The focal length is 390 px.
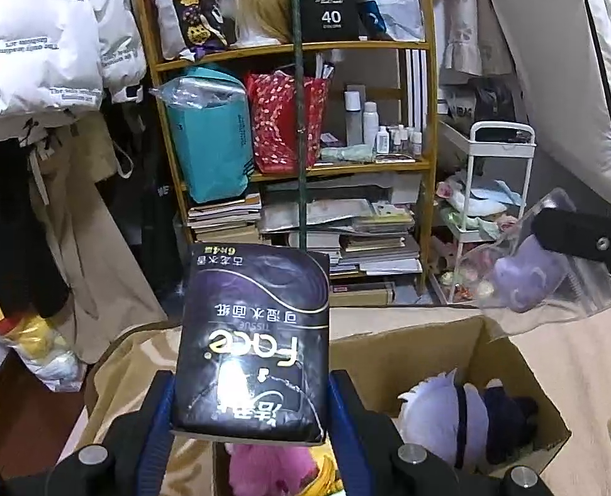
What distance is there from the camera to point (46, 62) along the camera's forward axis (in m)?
0.47

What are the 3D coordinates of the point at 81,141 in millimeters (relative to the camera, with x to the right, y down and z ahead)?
(-526, -270, 796)

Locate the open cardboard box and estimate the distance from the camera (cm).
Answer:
(528, 386), 25.6 cm

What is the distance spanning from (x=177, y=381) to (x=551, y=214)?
15.9 cm

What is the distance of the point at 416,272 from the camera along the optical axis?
3.722 ft

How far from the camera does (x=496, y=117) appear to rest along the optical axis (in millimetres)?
799

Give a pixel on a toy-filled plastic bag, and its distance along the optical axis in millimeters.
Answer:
(30, 336), 791 millimeters

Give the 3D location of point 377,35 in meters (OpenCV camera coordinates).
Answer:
(0.196, -0.534, 0.863)

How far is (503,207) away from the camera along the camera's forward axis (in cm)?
93.4

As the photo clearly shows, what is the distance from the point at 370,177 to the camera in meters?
1.07

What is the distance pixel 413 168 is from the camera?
99.4 cm

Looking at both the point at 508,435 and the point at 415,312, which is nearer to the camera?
the point at 508,435

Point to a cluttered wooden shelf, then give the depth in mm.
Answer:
(301, 141), 866 mm

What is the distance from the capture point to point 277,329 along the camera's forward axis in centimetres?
11.3

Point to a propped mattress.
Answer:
[566,28]

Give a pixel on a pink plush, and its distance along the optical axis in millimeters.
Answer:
(263, 468), 195 millimeters

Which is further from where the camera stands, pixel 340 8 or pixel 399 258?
pixel 399 258

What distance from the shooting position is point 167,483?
11.88 inches

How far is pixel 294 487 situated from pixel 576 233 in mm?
197

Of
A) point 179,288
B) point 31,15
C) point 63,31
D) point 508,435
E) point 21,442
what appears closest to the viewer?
point 508,435

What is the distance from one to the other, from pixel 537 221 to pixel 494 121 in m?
0.79

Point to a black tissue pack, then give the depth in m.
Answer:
(253, 343), 0.110 m

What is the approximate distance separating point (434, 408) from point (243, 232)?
2.744 ft
